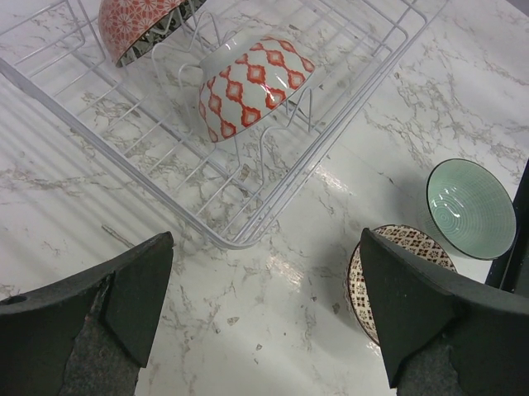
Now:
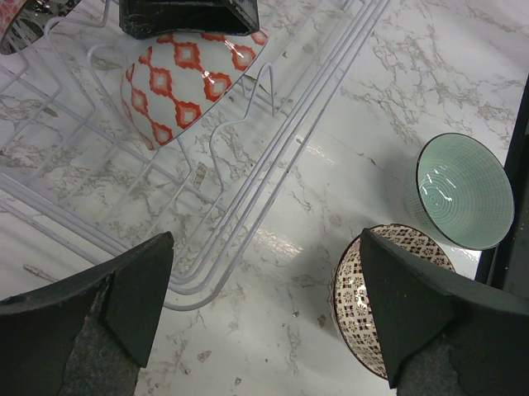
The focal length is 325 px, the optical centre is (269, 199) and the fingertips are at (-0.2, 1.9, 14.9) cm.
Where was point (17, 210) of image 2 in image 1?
[104, 182]
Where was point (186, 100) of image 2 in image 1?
[251, 106]
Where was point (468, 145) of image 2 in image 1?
[475, 171]
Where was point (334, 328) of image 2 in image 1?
[347, 315]
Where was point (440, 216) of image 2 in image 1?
[449, 230]
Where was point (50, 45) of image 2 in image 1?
[142, 65]
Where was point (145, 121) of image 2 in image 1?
[217, 119]
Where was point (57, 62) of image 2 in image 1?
[146, 77]
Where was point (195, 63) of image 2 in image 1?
[261, 80]
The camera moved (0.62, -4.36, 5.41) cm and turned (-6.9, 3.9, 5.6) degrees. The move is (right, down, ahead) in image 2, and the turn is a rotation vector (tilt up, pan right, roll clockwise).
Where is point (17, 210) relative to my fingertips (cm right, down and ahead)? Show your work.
Same point in image 1: (104, 182)
Lens distortion: small
With the camera's turn undone = (104, 182) rotated by (6.9, -3.9, -5.6) degrees = (70, 159)
Shift in x = 70 − 17 = 53 px
Pixels from centre = 70 − 269 = -199 px
Depth = (focal length × move right − pixels from centre × move ahead) / shift = (325 × 0.62 − (-199) × 5.41) / 53 = (201.5 − (-1076.59)) / 53 = 1278.09 / 53 = 24.1 cm
Right of the camera ≈ -18.9 cm
Down from the camera ≈ 0.9 cm
From the fingertips = (right, down, depth) − fingertips = (-18.9, 0.9, 24.1) − (-0.2, 1.9, 14.9) = (-18.7, -1.0, 9.2) cm
Between the fingers? no
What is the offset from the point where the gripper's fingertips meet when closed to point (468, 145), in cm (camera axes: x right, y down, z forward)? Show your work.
Same point in image 1: (475, 171)
Lens distortion: small
With the camera's turn undone = (475, 171) rotated by (6.9, -3.9, -5.6) degrees = (444, 114)
Shift in y = 114 − 145 = -31 px
Pixels from centre = 114 − 199 = -85 px
Depth = (focal length × move down − pixels from centre × move ahead) / shift = (325 × (-4.36) − (-85) × 5.41) / (-31) = (-1417 − (-459.85)) / (-31) = -957.15 / (-31) = 30.9 cm
Right of the camera ≈ 19.1 cm
Down from the camera ≈ -5.2 cm
From the fingertips = (right, down, depth) − fingertips = (19.1, -5.2, 30.9) − (-0.2, 1.9, 14.9) = (19.3, -7.1, 16.0) cm
Between the fingers? no
